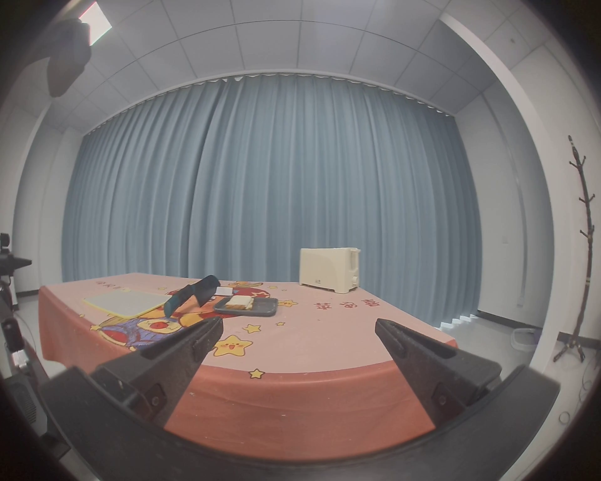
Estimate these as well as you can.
| the spot at 243,221 depth estimate | 1.22 metres |
| larger camera distance the spot at 200,340 or the spot at 420,227 | The spot at 420,227 |
| farther from viewpoint the spot at 304,137 vs the spot at 336,319 | The spot at 304,137 |
| the spot at 426,175 camera depth | 1.31 metres |
| the spot at 355,239 z-depth | 1.27 metres |
| the spot at 420,227 to the spot at 336,319 straight line | 1.44 metres |
